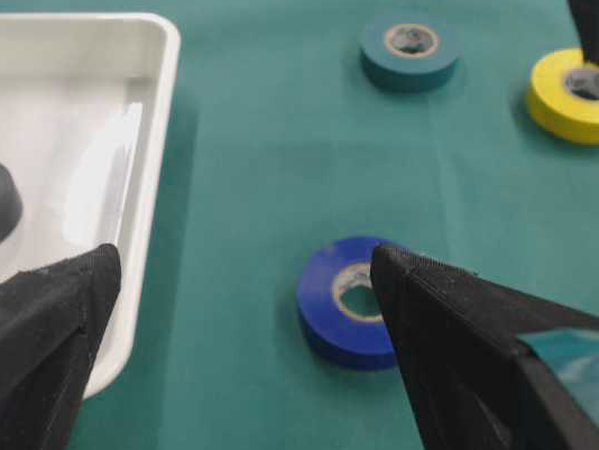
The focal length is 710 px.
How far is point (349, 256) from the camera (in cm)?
40.1
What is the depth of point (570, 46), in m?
0.530
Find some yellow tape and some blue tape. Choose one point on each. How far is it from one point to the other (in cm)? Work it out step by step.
Yellow tape: at (574, 118), depth ≈ 46.1 cm
Blue tape: at (407, 73), depth ≈ 49.3 cm
Offset in the image plane ≈ 10.7 cm
Depth offset = 49.3 - 46.1 = 3.2 cm
Distance = √(offset in the image plane² + depth offset²) = √(10.7² + 3.2²) = 11.2 cm
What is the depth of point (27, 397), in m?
0.132
